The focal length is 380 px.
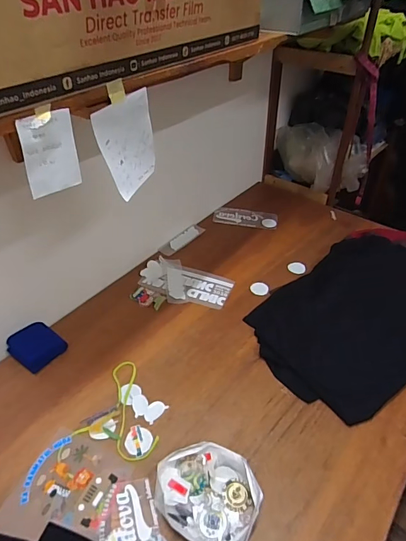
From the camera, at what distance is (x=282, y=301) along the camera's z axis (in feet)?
3.571

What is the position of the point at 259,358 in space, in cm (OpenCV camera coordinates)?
(14.6, 22.7, 98.8)

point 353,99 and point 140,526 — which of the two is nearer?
point 140,526

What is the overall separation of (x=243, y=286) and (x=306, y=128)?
2.789 feet

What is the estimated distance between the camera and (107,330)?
41.92 inches

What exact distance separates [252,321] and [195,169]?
24.81 inches

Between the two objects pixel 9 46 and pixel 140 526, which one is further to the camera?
pixel 140 526

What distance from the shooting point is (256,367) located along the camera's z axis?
969mm

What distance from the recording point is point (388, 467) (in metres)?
0.789

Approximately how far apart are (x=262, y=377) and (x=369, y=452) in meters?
0.274

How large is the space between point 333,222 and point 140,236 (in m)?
0.748

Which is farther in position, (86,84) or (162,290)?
(162,290)

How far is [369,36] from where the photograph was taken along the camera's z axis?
1.207 m

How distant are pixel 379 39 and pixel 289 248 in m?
0.748

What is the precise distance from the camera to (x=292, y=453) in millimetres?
803

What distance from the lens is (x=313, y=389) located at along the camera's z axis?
907 millimetres

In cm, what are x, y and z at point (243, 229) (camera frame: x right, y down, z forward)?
(15.3, -15.3, 143.7)

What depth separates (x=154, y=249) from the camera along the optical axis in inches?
52.50

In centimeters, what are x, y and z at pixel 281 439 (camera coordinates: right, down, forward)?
(16.9, 36.4, 82.7)

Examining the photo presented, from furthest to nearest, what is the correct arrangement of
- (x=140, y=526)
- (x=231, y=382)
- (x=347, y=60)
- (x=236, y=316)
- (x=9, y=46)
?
(x=347, y=60)
(x=236, y=316)
(x=231, y=382)
(x=140, y=526)
(x=9, y=46)

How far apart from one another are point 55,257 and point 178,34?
67.5 centimetres

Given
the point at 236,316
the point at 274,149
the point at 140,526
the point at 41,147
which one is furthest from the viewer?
the point at 274,149

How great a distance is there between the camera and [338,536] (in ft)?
2.298
